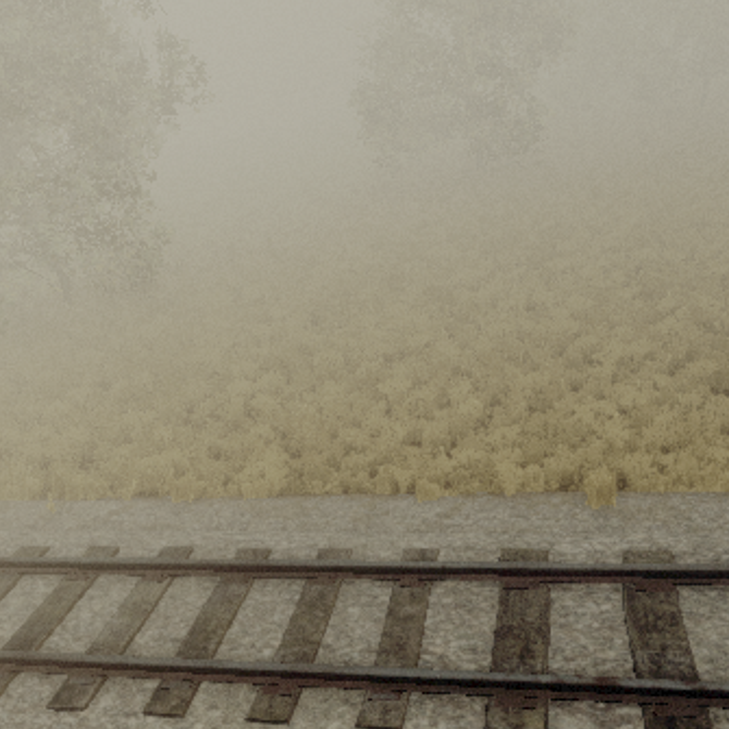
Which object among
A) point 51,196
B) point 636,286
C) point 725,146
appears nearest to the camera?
point 636,286

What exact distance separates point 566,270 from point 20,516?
13.8 meters

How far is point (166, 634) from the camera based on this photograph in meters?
7.71

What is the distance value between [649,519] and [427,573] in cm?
293

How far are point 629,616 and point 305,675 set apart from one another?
330 cm

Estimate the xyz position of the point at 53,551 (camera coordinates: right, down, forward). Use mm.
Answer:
(-4202, 2587, 9606)

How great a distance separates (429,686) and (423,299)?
12.4m

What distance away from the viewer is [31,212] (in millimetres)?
19668

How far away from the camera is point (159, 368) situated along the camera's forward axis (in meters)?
16.1

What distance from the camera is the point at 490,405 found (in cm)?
1286

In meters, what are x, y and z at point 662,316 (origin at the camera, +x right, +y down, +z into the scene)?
(6.60, -1.01, 15.06)

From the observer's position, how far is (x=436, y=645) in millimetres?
6858

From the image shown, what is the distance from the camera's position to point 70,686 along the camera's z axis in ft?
23.5

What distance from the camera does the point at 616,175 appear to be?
27284 mm

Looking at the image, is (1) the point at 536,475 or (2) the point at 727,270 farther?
(2) the point at 727,270

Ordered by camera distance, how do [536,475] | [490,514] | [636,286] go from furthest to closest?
[636,286] → [536,475] → [490,514]

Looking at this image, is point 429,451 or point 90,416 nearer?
point 429,451

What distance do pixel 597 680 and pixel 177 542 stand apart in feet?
18.8

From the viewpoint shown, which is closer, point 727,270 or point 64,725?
point 64,725

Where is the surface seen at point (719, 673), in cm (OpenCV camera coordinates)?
(326, 284, 594)

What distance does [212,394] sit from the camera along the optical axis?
50.0 feet

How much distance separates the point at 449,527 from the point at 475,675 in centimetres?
280
